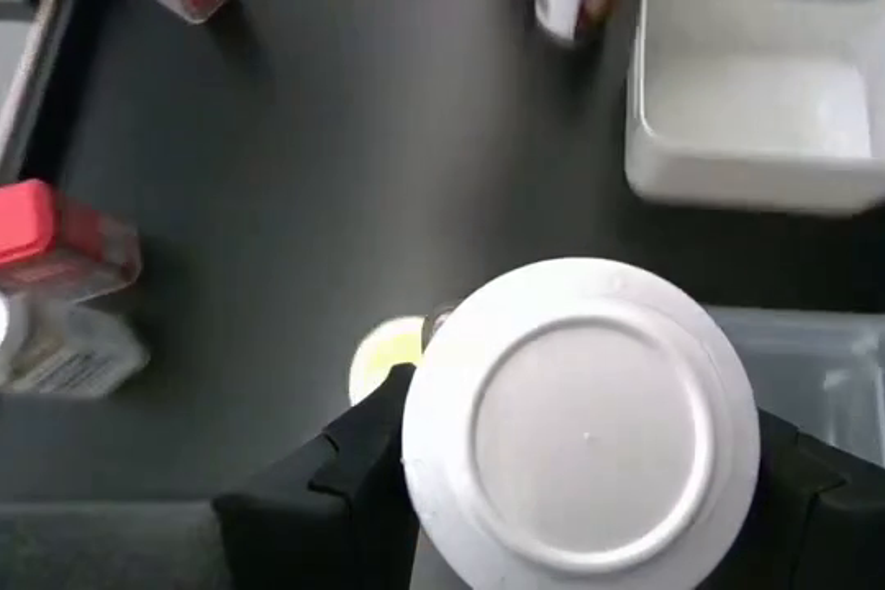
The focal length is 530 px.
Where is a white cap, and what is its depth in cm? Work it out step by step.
Pixel: (580, 428)
Opposite edges: (405, 424), (756, 424)
Apparent span = 756 − 405 = 351 px
True span ≈ 4.7 cm
Depth = focal length × true span / apparent span = 530 × 4.7 / 351 = 7.1 cm
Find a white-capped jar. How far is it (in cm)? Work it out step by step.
Pixel: (46, 346)
Opposite edges: (41, 394), (58, 300)
Apparent span = √((58 − 41)² + (394 − 300)²) = 96 px
True span ≈ 5.7 cm
Depth = focal length × true span / apparent span = 530 × 5.7 / 96 = 31.5 cm
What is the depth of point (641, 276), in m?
0.073
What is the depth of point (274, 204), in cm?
40.3
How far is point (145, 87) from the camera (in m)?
0.430
